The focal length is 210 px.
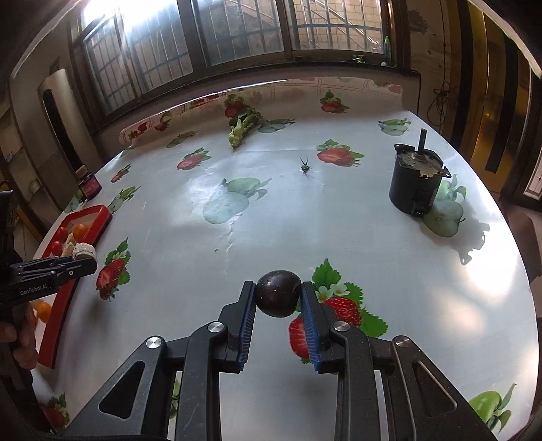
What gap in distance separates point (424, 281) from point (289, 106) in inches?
20.06

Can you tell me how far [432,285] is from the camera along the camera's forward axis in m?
0.144

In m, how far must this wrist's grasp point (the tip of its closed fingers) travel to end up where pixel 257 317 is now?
0.043

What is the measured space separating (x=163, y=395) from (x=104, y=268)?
0.262 meters

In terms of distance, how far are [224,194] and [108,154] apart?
2231 millimetres

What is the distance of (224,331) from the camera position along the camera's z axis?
7.6cm

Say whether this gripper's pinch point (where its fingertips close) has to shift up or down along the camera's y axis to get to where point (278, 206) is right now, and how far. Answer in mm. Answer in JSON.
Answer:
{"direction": "up", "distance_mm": 68}

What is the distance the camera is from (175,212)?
264mm

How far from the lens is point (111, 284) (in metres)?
0.197

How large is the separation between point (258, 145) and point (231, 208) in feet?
0.561

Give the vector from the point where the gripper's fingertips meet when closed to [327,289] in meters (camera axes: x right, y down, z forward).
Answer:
(0.040, 0.009, 0.034)

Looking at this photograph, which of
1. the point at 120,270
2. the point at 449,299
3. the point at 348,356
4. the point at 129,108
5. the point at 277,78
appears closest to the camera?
the point at 348,356

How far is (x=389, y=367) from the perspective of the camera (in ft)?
0.198

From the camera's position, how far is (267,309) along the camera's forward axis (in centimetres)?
10.9

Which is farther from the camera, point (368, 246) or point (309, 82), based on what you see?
point (309, 82)

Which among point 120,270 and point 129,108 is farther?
point 129,108

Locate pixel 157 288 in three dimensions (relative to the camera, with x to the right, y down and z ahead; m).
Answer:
(-0.124, 0.057, 0.186)

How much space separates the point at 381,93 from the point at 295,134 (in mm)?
312

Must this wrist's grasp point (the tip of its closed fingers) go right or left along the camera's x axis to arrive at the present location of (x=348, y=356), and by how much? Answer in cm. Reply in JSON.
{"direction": "right", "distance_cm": 2.4}

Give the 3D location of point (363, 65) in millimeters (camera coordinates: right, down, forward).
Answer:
(486, -941, 804)

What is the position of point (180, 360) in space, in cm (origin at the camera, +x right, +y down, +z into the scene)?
(-3.6, 4.8, 6.3)

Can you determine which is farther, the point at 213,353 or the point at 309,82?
the point at 309,82

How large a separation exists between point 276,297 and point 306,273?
74mm

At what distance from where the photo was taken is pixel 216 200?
0.867 ft

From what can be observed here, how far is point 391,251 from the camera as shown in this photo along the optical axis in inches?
6.93

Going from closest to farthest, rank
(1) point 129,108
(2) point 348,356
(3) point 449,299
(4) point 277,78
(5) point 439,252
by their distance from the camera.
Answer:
(2) point 348,356
(3) point 449,299
(5) point 439,252
(4) point 277,78
(1) point 129,108

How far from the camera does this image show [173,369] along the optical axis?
6.3cm
